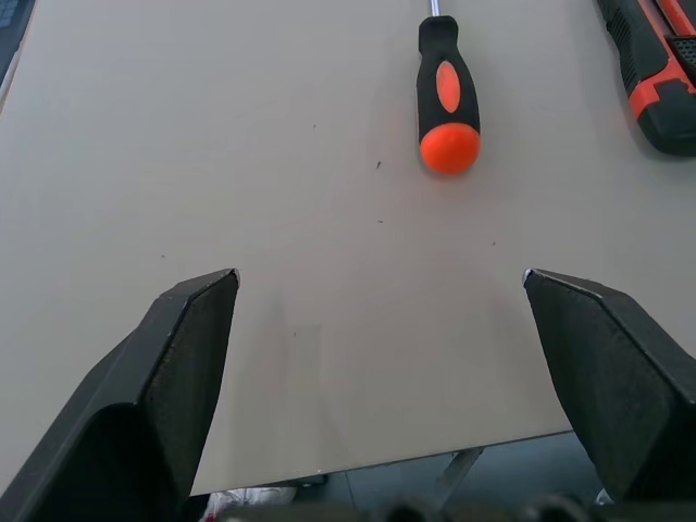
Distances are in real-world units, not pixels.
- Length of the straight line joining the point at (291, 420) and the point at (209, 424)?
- about 5.5 centimeters
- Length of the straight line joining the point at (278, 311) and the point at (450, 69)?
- about 11.2 centimeters
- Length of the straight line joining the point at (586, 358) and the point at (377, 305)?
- about 7.6 centimeters
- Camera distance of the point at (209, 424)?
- about 8.2 centimeters
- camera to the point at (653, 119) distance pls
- about 15.8 centimeters
